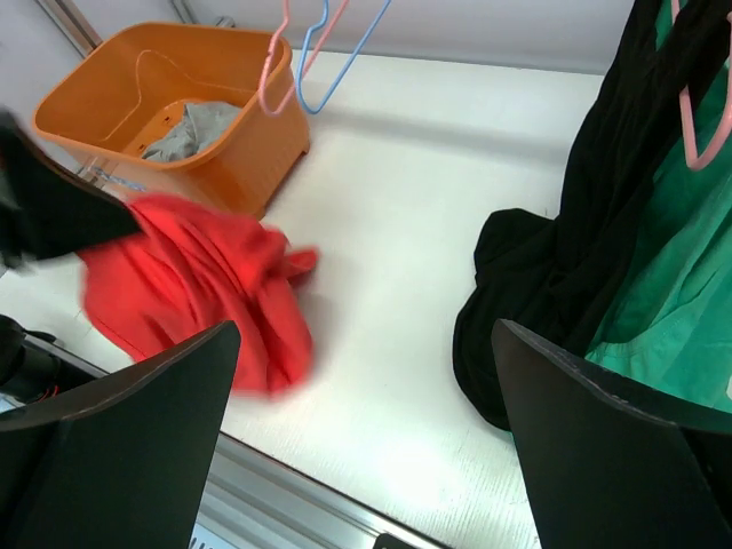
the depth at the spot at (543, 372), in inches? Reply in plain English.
The depth of the spot at (543, 372) is 4.3 in.
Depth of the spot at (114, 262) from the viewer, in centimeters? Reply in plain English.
The estimated depth of the spot at (114, 262) from the camera is 36.2 cm.
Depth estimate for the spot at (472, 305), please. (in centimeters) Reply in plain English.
Measured from the camera, the spot at (472, 305) is 47.0 cm away.
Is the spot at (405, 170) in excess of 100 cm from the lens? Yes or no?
no
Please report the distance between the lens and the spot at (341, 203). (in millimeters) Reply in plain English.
The distance between the lens and the spot at (341, 203) is 677 mm.
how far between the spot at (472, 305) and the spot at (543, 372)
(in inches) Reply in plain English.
The estimated distance from the spot at (543, 372) to the spot at (472, 305) is 14.4 in.
